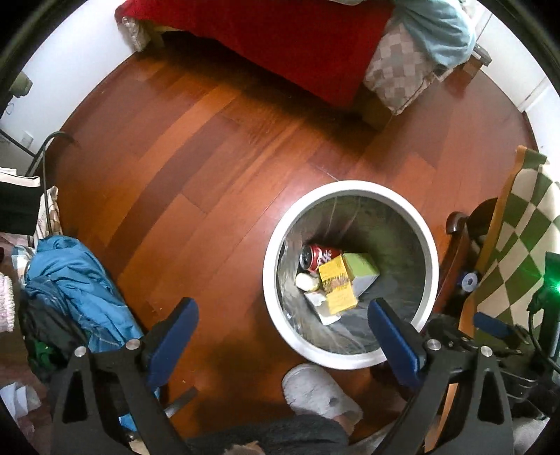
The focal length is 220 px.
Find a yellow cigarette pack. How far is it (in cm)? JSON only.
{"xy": [335, 278], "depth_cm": 38.4}
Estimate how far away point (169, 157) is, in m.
0.587
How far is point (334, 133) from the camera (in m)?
0.598
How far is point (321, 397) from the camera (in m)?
0.379
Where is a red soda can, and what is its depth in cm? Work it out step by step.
Position in the image: (314, 254)
Edge pixels: (316, 272), (322, 246)
Span in pixels = sqrt((322 - 316)^2 + (272 - 246)^2) = 27 px
Real span ≈ 5.4 cm
Distance from the camera = focal length * real span / span in pixels = 220 * 5.4 / 27 = 44.0 cm
